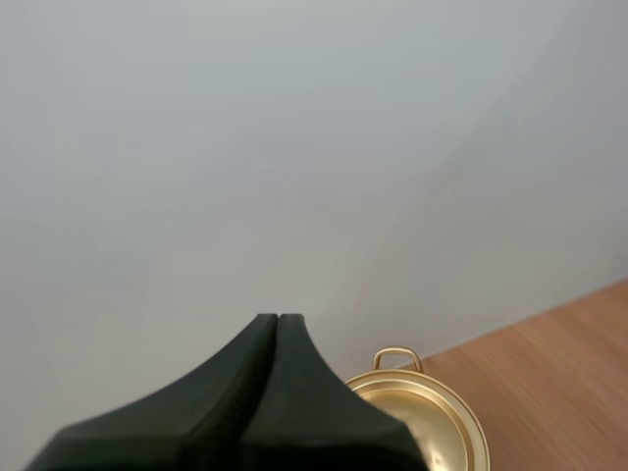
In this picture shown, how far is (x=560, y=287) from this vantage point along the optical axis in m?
0.532

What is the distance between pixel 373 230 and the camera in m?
0.402

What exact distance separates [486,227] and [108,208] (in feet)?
1.281

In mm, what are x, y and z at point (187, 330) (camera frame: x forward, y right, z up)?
(394, -138, -99)

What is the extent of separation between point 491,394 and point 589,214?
10.25 inches

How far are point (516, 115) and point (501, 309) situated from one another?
0.871ft

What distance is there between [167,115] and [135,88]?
27mm

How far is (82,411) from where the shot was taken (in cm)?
40.4

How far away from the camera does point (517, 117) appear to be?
386 millimetres

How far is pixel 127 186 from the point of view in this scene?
0.998 feet

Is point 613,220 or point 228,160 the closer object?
point 228,160

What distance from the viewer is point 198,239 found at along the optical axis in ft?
1.141

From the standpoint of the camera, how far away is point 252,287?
39.3 cm

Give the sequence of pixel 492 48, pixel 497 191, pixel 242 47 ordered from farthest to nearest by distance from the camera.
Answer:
pixel 497 191
pixel 492 48
pixel 242 47

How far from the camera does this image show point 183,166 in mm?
311

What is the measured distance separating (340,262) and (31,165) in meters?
0.280

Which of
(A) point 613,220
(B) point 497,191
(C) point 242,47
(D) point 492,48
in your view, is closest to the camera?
(C) point 242,47

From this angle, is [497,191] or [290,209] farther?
[497,191]

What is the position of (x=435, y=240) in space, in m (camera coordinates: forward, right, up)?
(0.433, 0.129, -0.007)

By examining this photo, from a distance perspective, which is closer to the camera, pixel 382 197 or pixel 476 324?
pixel 382 197

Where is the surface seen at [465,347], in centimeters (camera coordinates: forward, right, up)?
(50.4, 19.2, -15.0)

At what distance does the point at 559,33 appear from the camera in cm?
35.8

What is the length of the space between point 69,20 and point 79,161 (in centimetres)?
9.5
